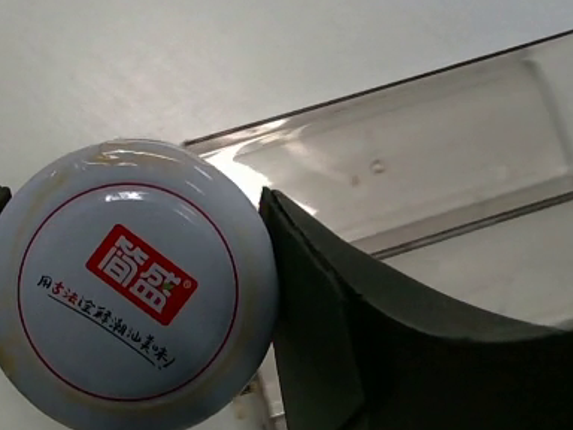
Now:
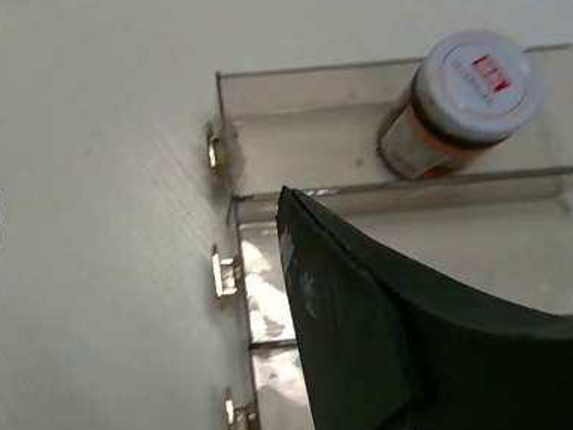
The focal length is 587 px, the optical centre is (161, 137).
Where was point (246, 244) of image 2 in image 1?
hidden
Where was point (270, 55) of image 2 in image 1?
[230, 65]
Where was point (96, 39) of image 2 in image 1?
[12, 80]
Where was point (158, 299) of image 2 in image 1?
hidden
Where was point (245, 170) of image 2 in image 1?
hidden
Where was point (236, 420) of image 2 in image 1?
out of view
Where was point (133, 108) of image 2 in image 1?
hidden
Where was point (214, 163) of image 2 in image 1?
hidden
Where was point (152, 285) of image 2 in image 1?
hidden
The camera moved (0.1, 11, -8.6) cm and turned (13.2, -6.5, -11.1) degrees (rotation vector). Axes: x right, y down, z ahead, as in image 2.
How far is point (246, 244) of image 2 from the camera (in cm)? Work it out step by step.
Same point in image 1: hidden, so can't triangulate
Depth by eye ≈ 38.5 cm
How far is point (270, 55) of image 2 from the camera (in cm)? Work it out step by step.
Same point in image 1: (230, 65)
Lens distortion: small
With the camera's turn undone = (230, 65) rotated by (-13.2, 6.5, 11.1) degrees = (298, 222)
Parallax in y = 222 - 55 = 167 px
Pixels from centre = 222 - 137 = 85 px
Depth = (focal length × move down - pixels from centre × move ahead) / parallax = (587 × 11 - 85 × (-8.6)) / 167 = (6457 - (-731)) / 167 = 7188 / 167 = 43.0 cm
